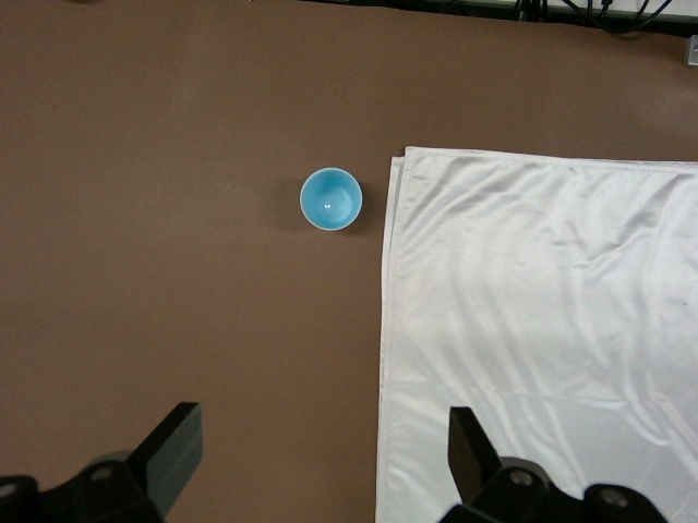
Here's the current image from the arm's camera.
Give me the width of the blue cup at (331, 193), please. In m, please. 0.082
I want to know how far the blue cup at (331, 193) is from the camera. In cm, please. 59.5
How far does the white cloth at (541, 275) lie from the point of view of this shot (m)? 0.608
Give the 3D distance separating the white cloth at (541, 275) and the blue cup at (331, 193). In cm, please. 32.5
